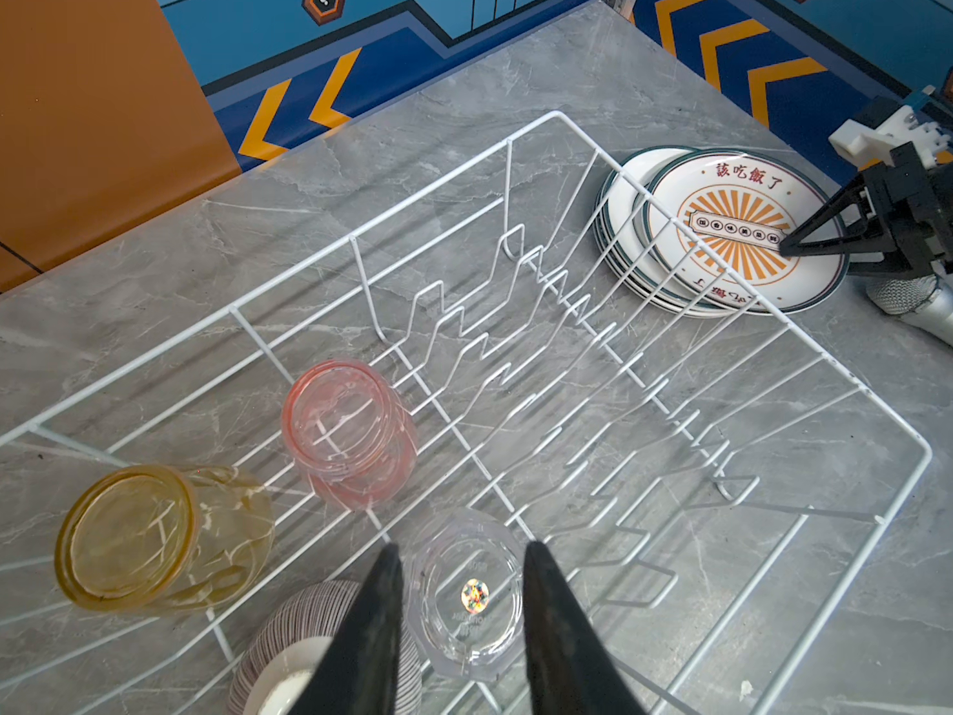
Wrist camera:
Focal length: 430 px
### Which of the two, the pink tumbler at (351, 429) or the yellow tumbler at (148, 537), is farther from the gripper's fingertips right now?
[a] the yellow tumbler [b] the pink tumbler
[a]

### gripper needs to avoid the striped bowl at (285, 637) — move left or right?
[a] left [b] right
[b]

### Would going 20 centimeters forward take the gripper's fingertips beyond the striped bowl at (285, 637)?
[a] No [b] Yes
[b]

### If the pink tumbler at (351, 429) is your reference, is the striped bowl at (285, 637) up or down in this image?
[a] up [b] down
[b]

